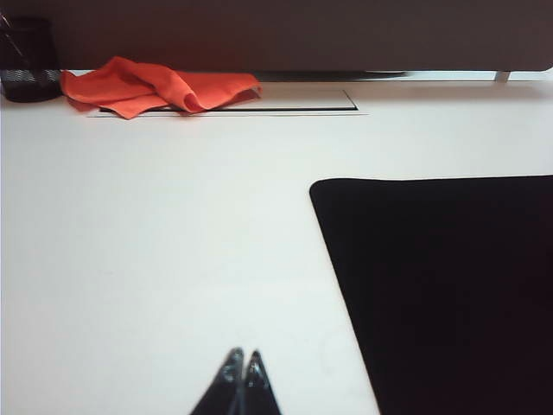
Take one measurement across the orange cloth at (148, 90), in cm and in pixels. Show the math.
Real size ≈ 25.2 cm
Opposite edges: (60, 79), (229, 101)
Apparent size = √((229 - 60)² + (101 - 79)²) = 170 px
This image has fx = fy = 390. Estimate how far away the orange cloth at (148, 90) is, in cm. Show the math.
Depth = focal length · real size / apparent size = 390 · 25.2 / 170 = 57.8 cm
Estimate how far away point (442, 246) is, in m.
0.335
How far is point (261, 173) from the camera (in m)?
0.431
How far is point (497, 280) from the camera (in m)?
0.304
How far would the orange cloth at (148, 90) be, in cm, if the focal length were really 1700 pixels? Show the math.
Depth = focal length · real size / apparent size = 1700 · 25.2 / 170 = 252.0 cm
